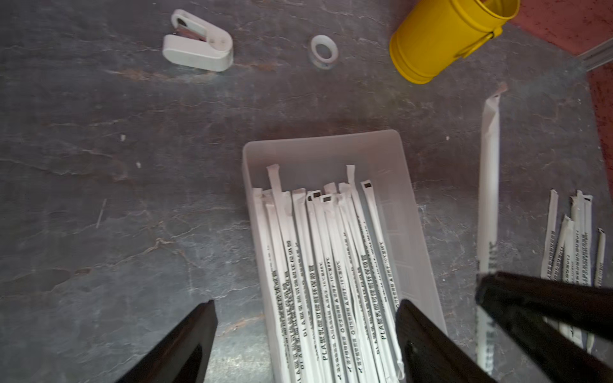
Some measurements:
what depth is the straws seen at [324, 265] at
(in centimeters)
~24.4 centimeters
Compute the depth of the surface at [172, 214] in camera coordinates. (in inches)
~8.4 inches
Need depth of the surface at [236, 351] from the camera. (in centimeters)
~21.1 centimeters
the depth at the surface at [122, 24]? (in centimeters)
~23.0 centimeters
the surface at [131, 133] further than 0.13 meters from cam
yes
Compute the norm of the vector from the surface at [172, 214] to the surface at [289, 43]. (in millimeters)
~245 millimeters
